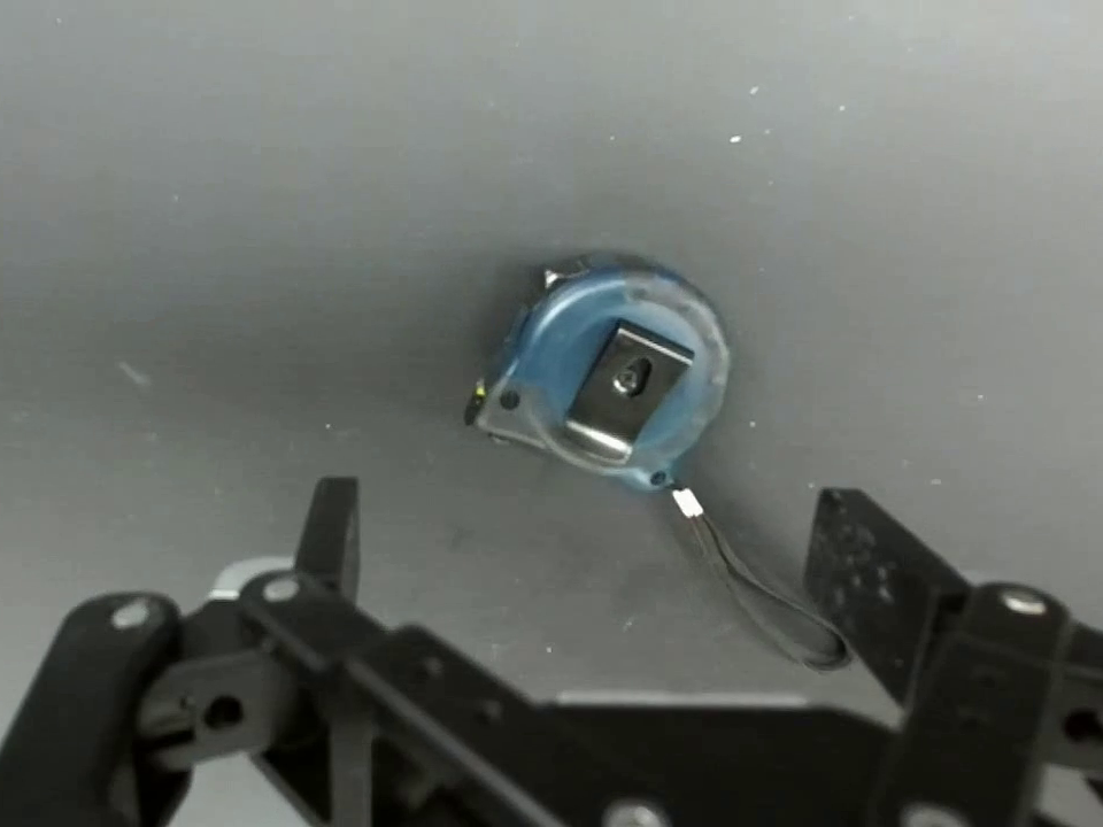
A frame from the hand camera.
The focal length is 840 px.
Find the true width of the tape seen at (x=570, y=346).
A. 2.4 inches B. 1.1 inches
A
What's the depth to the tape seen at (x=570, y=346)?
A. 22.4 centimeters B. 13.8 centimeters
A
